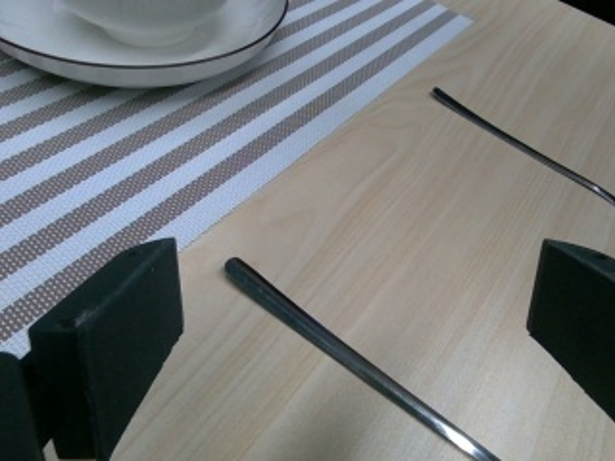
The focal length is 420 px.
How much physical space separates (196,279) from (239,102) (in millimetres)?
119

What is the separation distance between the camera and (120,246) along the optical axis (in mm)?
178

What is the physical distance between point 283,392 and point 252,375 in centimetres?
1.3

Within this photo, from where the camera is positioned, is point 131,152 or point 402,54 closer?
point 131,152

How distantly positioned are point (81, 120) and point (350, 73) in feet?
0.549

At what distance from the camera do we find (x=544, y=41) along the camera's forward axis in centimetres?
36.2

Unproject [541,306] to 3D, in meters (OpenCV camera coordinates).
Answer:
(0.053, 0.017, 0.092)

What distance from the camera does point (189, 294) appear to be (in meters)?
0.170

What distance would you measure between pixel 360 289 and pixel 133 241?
0.100 m

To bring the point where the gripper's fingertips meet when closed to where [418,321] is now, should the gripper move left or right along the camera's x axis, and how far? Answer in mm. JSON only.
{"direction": "right", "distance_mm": 35}

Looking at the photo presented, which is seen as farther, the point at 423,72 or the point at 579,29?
the point at 579,29

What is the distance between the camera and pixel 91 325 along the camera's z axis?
0.212ft

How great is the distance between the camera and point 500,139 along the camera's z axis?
10.44 inches

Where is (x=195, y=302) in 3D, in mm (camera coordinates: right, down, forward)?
(-45, 29, 168)

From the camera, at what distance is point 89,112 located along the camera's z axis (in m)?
0.222

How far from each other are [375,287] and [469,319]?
44mm

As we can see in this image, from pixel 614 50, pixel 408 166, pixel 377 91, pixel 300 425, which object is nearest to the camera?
pixel 300 425

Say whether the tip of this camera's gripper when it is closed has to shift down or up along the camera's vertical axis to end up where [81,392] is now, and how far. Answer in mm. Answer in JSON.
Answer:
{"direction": "down", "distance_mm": 17}

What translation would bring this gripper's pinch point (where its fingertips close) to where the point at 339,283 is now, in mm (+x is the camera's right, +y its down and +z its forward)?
(1, 16, 71)

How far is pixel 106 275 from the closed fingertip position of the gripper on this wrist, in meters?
0.061

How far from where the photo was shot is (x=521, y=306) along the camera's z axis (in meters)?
0.191

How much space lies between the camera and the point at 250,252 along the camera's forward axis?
7.36 inches

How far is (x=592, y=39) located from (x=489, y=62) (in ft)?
0.480

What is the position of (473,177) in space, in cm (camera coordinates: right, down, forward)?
(9.7, -3.1, 23.9)

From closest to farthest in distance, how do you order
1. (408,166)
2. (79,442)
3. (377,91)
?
(79,442)
(408,166)
(377,91)

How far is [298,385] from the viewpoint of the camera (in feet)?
0.509

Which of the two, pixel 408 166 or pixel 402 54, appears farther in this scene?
pixel 402 54
